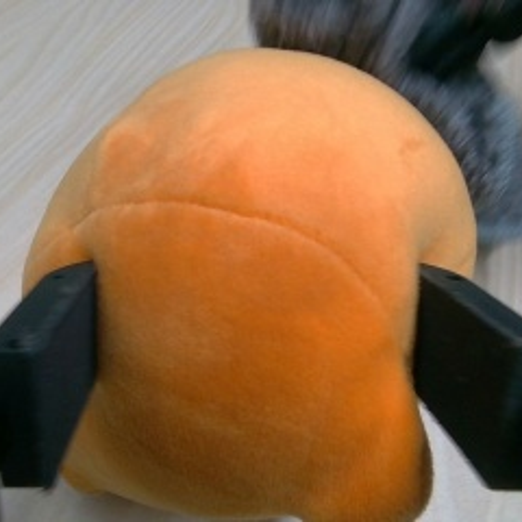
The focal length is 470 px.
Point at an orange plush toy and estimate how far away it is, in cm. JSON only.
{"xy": [259, 201], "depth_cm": 7.4}
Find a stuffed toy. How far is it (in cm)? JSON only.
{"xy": [357, 31], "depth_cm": 14.6}
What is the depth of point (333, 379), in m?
0.073
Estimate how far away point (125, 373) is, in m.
0.083
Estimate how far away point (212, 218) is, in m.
0.075
